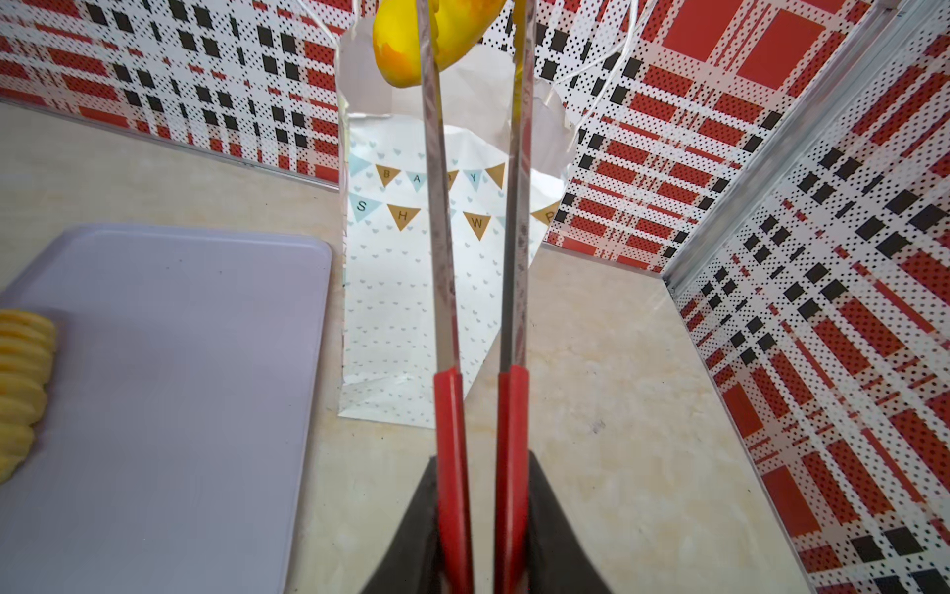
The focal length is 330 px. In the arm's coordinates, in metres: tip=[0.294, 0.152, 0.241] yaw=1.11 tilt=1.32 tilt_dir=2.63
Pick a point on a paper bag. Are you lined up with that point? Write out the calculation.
Paper bag: pixel (391, 287)
Going straight down, the gripper lands at: (477, 480)
Offset right in the picture ≈ -0.045 m
Offset up in the picture ≈ 0.120 m
Picture right, in the arm's axes = (cos(yaw), sin(yaw)) = (cos(1.11), sin(1.11)) = (0.445, 0.896)
Picture up, in the arm's axes = (-sin(yaw), cos(yaw)) = (-0.896, 0.445)
Move = offset right · picture right + offset up · picture up = -0.045 · (0.445, 0.896) + 0.120 · (-0.896, 0.445) = (-0.128, 0.013) m
Target = tip + move = (0.294, 0.152) + (-0.128, 0.013) = (0.166, 0.165) m
Distance to move = √((-0.128)² + 0.013²) = 0.129 m
Lined up (within 0.02 m)? 0.129 ≥ 0.02, so no
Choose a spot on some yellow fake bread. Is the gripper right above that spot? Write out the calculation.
Yellow fake bread: pixel (406, 46)
Going straight down, the gripper lands at: (477, 480)
Offset right in the picture ≈ -0.052 m
Offset up in the picture ≈ 0.164 m
Picture right, in the arm's axes = (cos(yaw), sin(yaw)) = (cos(1.11), sin(1.11)) = (0.445, 0.896)
Picture up, in the arm's axes = (-sin(yaw), cos(yaw)) = (-0.896, 0.445)
Move = offset right · picture right + offset up · picture up = -0.052 · (0.445, 0.896) + 0.164 · (-0.896, 0.445) = (-0.170, 0.026) m
Target = tip + move = (0.294, 0.152) + (-0.170, 0.026) = (0.124, 0.178) m
Distance to move = √((-0.170)² + 0.026²) = 0.172 m
Lined up (within 0.02 m)? 0.172 ≥ 0.02, so no
